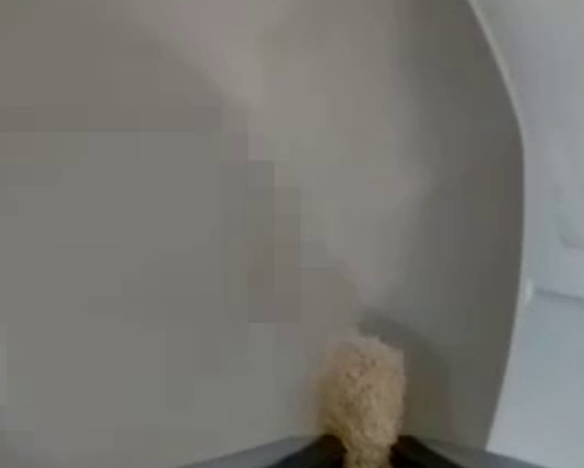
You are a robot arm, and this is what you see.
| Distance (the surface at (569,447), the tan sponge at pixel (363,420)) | 17.3 cm |
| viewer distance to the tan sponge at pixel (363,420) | 9.4 cm |
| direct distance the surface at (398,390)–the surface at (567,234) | 23.1 cm |
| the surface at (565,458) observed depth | 13.4 cm |
